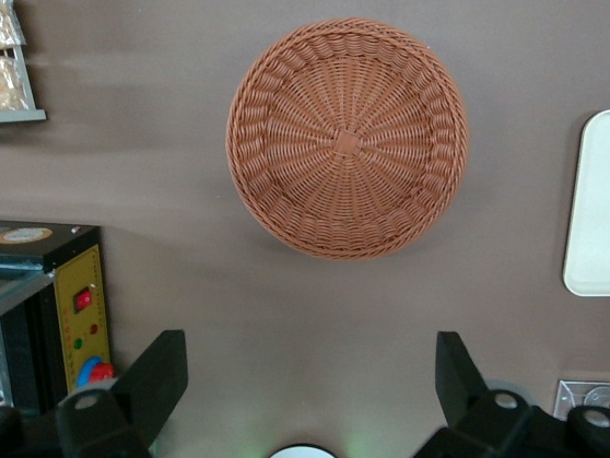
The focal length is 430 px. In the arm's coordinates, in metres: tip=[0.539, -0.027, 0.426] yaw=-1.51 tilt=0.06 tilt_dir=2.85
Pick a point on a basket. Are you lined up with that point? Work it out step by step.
Basket: at (347, 129)
Going straight down, the gripper lands at: (341, 173)
Gap right in the image ≈ 0.008 m
Gap up in the image ≈ 0.057 m
Image right, in the arm's axes = (cos(yaw), sin(yaw)) = (cos(-1.51), sin(-1.51)) = (0.061, -0.998)
Image up, in the arm's axes = (-sin(yaw), cos(yaw)) = (0.998, 0.061)
Move = gap right × image right + gap up × image up = 0.008 × (0.061, -0.998) + 0.057 × (0.998, 0.061) = (0.057, -0.005) m
Goal = tip + move = (0.539, -0.027) + (0.057, -0.005) = (0.596, -0.032) m
Length of the move = √(0.057² + (-0.005)²) = 0.057 m
Lined up (within 0.02 m)? 0.057 ≥ 0.02, so no
